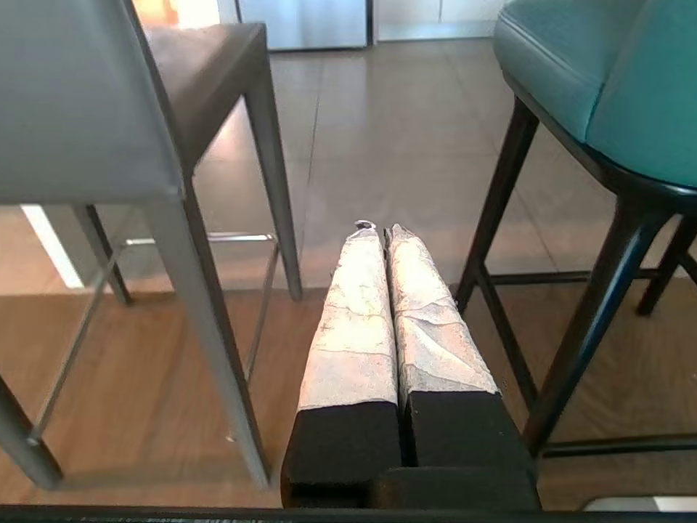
[request] Say the depth of pixel column 682, row 370. Reply in plain English.
[reply] As far as I can tell, pixel column 682, row 370 is 0.889 m from the camera.
[request] For this photo, is pixel column 560, row 52 or pixel column 328, row 44 closer to the camera? Reply in plain English.
[reply] Of pixel column 560, row 52 and pixel column 328, row 44, the camera is closer to pixel column 560, row 52.
[request] What's the depth of pixel column 598, row 418 in this frame? Reply in plain English.
[reply] Pixel column 598, row 418 is at a depth of 0.827 m.
[request] Pixel column 673, row 286 — depth? Reply in plain English.
[reply] The range from the camera to pixel column 673, row 286 is 1.048 m.
[request] Give an estimate of the distance between pixel column 299, row 118 and pixel column 560, row 52. Reply in plain English.
[reply] Measured in 3D, the distance from pixel column 299, row 118 to pixel column 560, row 52 is 1.421 m.
